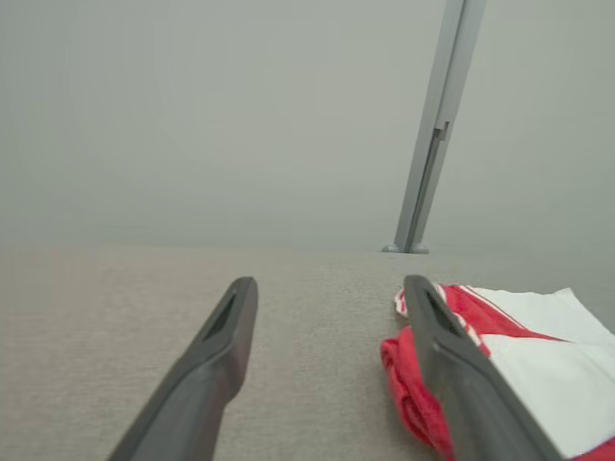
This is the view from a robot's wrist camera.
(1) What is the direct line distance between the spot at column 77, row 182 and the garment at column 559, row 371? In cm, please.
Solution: 74.8 cm
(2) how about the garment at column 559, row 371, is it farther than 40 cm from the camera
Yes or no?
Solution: no
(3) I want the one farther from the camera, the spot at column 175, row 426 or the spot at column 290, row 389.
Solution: the spot at column 290, row 389
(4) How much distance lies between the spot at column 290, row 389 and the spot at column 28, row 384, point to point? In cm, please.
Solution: 16.8 cm
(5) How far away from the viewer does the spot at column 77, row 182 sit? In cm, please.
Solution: 67.9 cm
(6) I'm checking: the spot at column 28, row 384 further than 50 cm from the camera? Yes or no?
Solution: no
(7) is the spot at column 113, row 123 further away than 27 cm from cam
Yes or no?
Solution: yes
